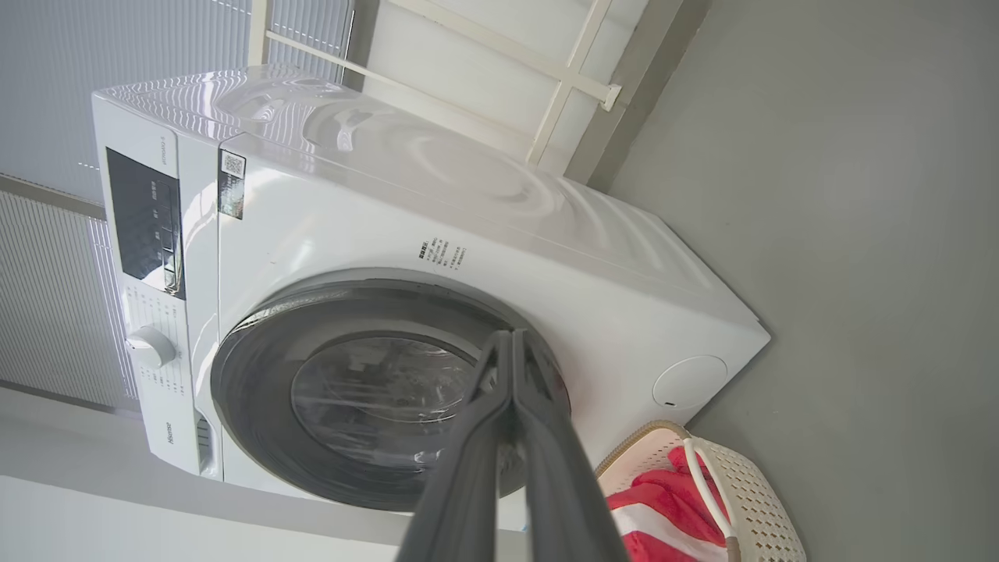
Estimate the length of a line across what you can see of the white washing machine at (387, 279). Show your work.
Real size ≈ 82.8 cm
Edge pixels: (127, 320), (675, 235)
Size in the image = sqrt((675 - 127)^2 + (320 - 235)^2) = 555 px
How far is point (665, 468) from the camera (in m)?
0.530
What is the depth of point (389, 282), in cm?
40.2
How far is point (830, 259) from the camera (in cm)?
47.7
